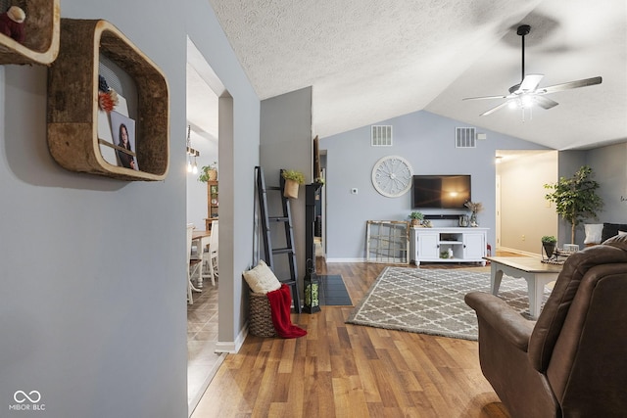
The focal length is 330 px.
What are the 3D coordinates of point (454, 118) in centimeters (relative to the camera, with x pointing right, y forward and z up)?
(290, 689, 186)

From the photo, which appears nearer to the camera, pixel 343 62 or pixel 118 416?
pixel 118 416

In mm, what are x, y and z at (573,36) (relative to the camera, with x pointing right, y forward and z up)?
(2917, 3744, 1934)

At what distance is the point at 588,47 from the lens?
3877mm

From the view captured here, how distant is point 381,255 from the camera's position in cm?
685

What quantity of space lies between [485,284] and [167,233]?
478 cm

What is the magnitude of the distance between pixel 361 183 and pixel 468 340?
4401 mm

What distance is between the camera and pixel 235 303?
2652mm

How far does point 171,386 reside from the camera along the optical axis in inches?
57.4

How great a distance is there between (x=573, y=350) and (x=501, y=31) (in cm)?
383

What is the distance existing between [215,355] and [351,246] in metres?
4.67

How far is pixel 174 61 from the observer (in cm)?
149

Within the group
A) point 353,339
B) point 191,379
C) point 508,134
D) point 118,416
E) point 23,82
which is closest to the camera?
point 23,82

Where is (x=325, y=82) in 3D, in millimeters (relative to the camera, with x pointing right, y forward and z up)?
(140, 3824, 1448)

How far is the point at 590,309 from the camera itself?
44.1 inches

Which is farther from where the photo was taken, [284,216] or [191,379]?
[284,216]

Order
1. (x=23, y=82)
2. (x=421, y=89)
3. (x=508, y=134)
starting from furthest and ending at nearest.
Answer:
(x=508, y=134), (x=421, y=89), (x=23, y=82)

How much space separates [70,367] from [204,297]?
3.46 meters

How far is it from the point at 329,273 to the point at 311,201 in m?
2.40

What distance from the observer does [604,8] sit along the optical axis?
10.6 ft

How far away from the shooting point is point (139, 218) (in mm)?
1179

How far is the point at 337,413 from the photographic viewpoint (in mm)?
1844

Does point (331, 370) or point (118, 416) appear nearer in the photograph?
point (118, 416)
